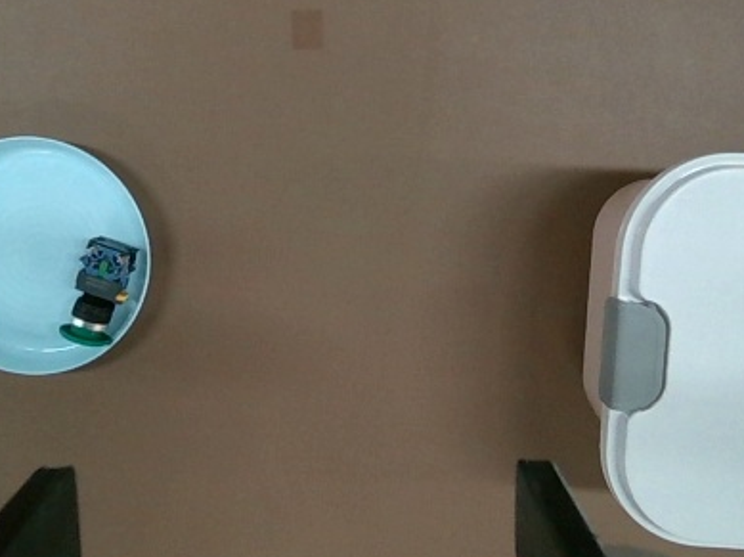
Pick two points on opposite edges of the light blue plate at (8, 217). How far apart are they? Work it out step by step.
Real size ≈ 18.4 cm
Edges: (29, 138), (29, 374)
Size in pixels = 374 - 138 = 236 px
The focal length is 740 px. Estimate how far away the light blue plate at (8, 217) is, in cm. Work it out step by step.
Depth = focal length * real size / size in pixels = 740 * 18.4 / 236 = 57.7 cm
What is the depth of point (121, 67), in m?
0.574
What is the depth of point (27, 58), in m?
0.574
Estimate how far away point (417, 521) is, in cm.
60.0
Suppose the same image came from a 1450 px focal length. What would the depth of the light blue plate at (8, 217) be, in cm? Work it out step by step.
Depth = focal length * real size / size in pixels = 1450 * 18.4 / 236 = 113.1 cm
